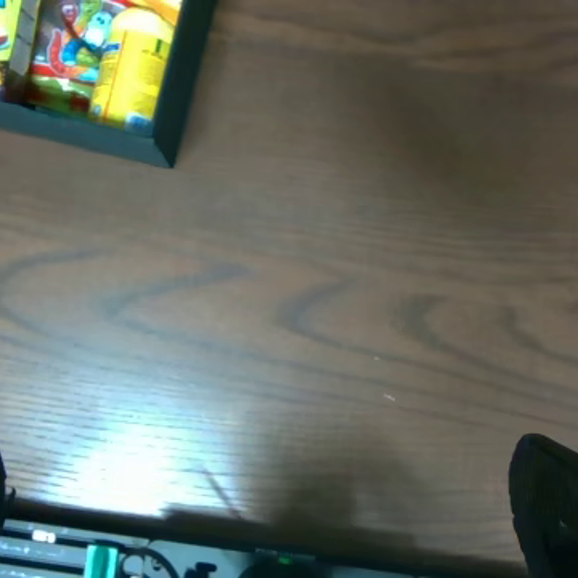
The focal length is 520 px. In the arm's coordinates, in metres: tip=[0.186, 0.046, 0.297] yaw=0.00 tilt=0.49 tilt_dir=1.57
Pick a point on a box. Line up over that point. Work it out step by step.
Box: at (151, 150)
Spot straight below the gripper: (249, 356)
Gap right in the image ≈ -0.071 m
Gap up in the image ≈ 0.148 m
Image right, in the arm's axes = (cos(yaw), sin(yaw)) = (cos(0.00), sin(0.00)) = (1.000, 0.000)
Image up, in the arm's axes = (-sin(yaw), cos(yaw)) = (0.000, 1.000)
Move = gap right × image right + gap up × image up = -0.071 × (1.000, 0.000) + 0.148 × (0.000, 1.000) = (-0.071, 0.148) m
New position = tip + move = (0.186, 0.046) + (-0.071, 0.148) = (0.115, 0.194) m
Length of the move = √((-0.071)² + 0.148²) = 0.164 m
Lined up before the move (within 0.02 m)? 0.164 ≥ 0.02, so no
